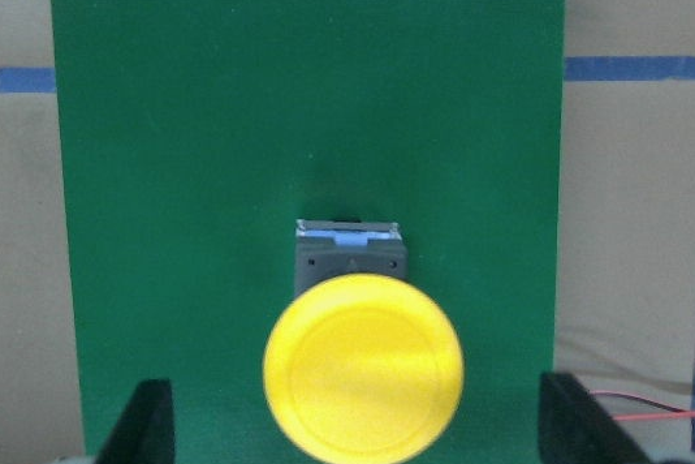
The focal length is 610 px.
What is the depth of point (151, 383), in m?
0.142
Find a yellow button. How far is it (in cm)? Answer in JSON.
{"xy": [363, 362], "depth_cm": 14.3}
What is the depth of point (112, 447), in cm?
11.4
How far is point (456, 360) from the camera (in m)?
0.147
